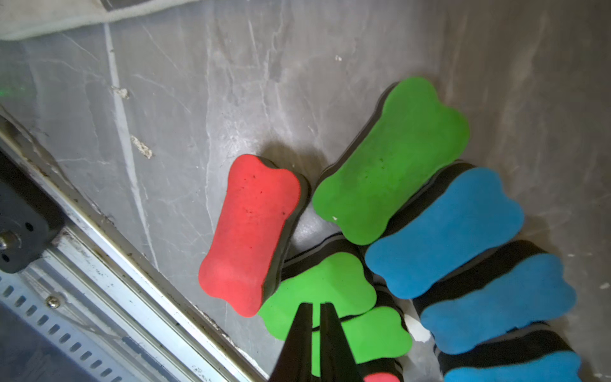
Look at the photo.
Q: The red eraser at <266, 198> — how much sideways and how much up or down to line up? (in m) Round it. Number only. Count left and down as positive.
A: (0.02, -0.04)
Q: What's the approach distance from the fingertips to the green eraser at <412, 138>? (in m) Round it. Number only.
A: 0.03
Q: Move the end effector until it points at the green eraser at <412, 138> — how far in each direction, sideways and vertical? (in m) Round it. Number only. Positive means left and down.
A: (-0.04, -0.07)
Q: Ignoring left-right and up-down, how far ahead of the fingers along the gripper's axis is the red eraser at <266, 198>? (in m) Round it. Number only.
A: 0.03
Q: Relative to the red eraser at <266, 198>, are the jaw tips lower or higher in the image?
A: lower
